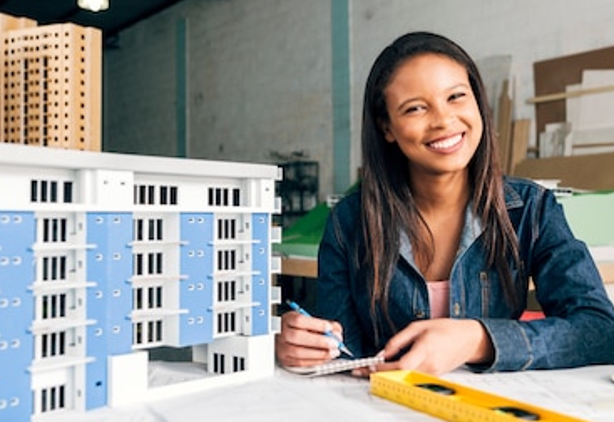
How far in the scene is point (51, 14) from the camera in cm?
977

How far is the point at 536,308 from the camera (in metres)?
3.57

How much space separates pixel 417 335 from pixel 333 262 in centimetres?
56

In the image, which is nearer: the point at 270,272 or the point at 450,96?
the point at 270,272

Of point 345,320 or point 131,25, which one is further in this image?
point 131,25

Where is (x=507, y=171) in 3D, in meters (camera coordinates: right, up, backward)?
(1.26, 0.25, -5.28)

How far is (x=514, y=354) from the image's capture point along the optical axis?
145 centimetres

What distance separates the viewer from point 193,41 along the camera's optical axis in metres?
9.19

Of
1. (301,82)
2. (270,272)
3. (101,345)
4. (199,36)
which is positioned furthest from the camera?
(199,36)

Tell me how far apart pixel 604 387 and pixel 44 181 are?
0.90m

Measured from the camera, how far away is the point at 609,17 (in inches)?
189

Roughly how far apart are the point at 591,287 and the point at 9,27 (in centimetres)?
125

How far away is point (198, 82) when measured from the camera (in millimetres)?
9126

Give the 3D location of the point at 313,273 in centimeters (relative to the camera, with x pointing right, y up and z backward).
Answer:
(3, -27, -362)

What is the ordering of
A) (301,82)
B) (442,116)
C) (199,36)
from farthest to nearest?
(199,36)
(301,82)
(442,116)

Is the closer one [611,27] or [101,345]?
[101,345]

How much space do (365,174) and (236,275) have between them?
0.65m

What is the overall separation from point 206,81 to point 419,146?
740 centimetres

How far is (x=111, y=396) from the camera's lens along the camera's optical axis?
1.16 metres

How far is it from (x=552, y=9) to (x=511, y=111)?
67 centimetres

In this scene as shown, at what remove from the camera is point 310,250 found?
3.75m

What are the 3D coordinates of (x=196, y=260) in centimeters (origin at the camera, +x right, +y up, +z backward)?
(-17, -8, -128)

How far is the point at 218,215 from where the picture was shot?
1.32m
